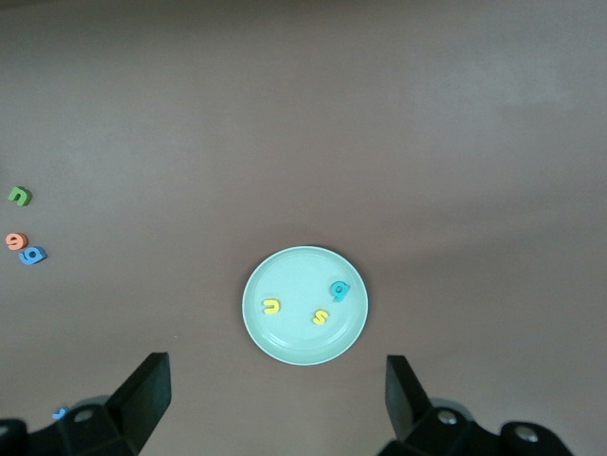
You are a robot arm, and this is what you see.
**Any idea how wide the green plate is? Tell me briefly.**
Close to 19.9 centimeters.

